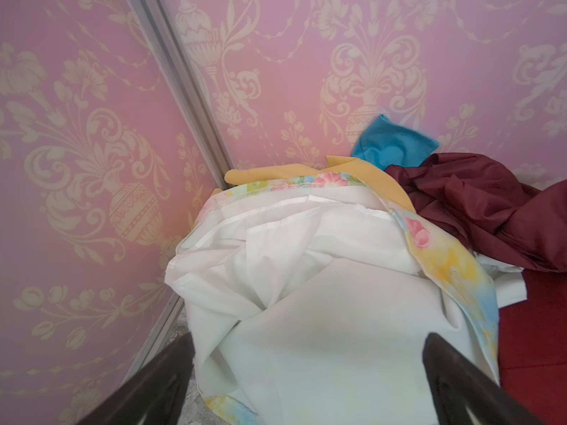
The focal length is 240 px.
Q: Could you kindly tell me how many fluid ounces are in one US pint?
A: 16 fluid ounces
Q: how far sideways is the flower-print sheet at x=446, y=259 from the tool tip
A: Just about 14.0 cm to the right.
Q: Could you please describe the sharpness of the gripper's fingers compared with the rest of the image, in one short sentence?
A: The dark fingers at the bottom edge look blurry, while the scene behind them is sharper.
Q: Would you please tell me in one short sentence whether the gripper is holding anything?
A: The gripper's fingers are apart and don't appear to be holding anything.
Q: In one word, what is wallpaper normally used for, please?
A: Decoration
